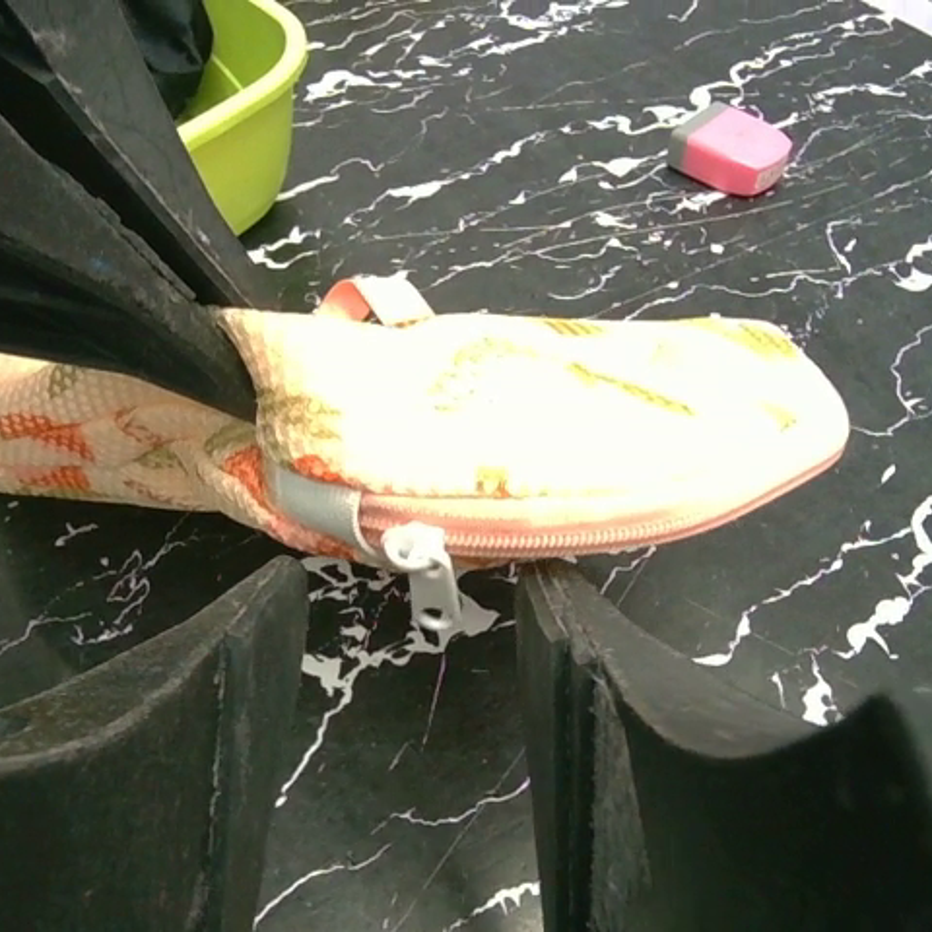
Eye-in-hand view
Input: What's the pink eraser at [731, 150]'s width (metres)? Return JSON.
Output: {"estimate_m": 0.056}
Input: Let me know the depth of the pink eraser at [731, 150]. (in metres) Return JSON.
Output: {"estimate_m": 0.419}
